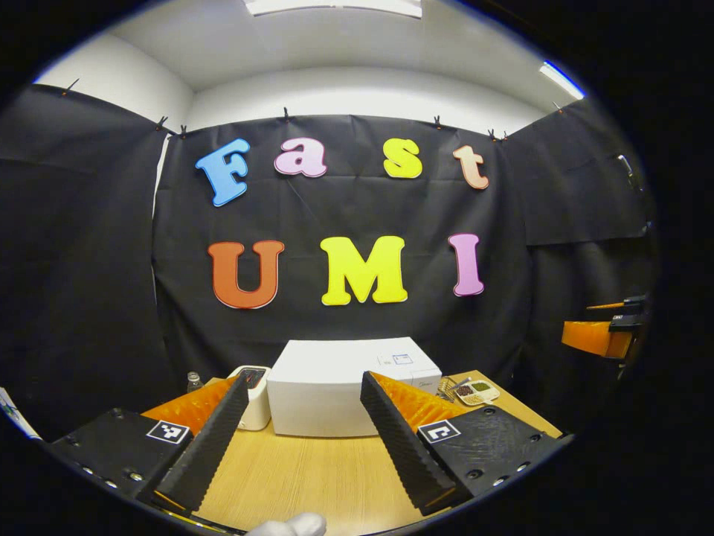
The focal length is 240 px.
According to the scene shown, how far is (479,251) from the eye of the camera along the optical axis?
3.099ft

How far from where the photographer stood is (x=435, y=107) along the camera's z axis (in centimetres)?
104.2

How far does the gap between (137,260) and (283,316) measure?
62.9cm

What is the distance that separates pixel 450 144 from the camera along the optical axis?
99.7 centimetres

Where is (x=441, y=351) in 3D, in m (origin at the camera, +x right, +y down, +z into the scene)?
(0.376, 0.392, 0.921)

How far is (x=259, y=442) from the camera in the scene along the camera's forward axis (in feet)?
1.339

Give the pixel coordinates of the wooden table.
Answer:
[312, 476]

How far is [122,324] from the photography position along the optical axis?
506 millimetres

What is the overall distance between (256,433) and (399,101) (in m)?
1.726

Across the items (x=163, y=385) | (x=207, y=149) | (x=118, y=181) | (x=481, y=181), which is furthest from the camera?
(x=481, y=181)

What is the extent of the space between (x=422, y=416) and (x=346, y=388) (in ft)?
1.307

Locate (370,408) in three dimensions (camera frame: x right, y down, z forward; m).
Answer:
(0.013, 0.101, 0.128)

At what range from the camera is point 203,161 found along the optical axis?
77.7 centimetres

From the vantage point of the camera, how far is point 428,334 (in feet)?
3.012

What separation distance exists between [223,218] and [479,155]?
4.083 feet

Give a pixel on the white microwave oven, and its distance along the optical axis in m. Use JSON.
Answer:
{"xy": [349, 383], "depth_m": 0.433}

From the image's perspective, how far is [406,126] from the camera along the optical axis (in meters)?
0.980

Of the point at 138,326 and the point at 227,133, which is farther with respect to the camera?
the point at 227,133
